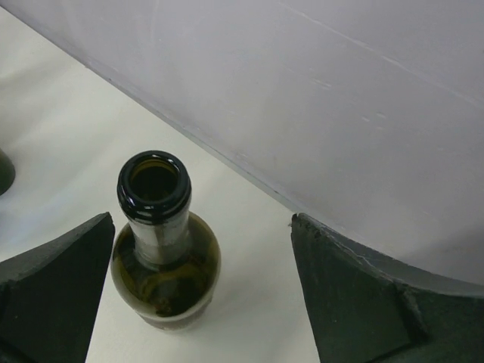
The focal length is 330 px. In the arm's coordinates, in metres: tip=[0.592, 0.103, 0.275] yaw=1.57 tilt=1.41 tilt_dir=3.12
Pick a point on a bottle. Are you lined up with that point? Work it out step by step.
Bottle: pixel (166, 250)
Where the gripper would land, going straight down: (195, 250)
Offset right in the picture ≈ -0.015 m
Offset up in the picture ≈ -0.010 m
Picture right, in the arm's axes = (cos(yaw), sin(yaw)) = (cos(1.57), sin(1.57)) = (0.001, 1.000)
Picture up, in the arm's axes = (-sin(yaw), cos(yaw)) = (-1.000, 0.001)
Move = offset right · picture right + offset up · picture up = -0.015 · (0.001, 1.000) + (-0.010) · (-1.000, 0.001) = (0.010, -0.015) m
Goal = tip + move = (0.592, 0.103) + (0.010, -0.015) = (0.602, 0.088) m
Length of the move = √(0.010² + (-0.015)²) = 0.018 m
Lined up (within 0.02 m)? 0.018 < 0.02, so yes
